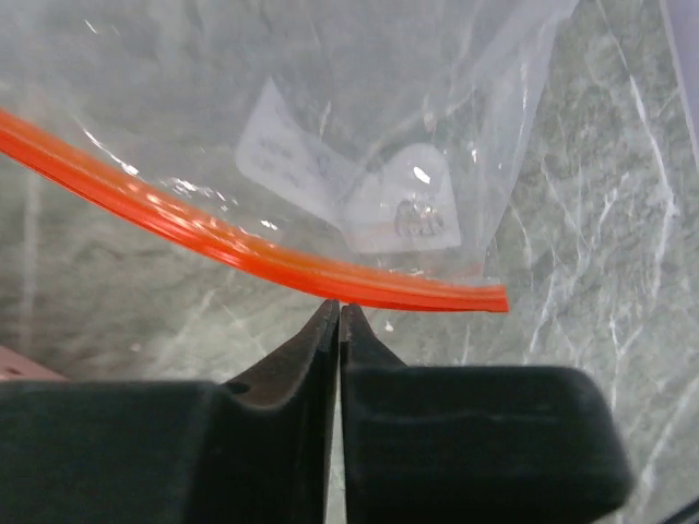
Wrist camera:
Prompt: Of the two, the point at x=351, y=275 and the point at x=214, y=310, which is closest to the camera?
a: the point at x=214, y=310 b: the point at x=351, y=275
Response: b: the point at x=351, y=275

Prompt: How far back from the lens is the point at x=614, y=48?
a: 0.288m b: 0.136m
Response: a: 0.288m

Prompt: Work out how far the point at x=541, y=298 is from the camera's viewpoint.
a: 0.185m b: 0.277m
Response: b: 0.277m

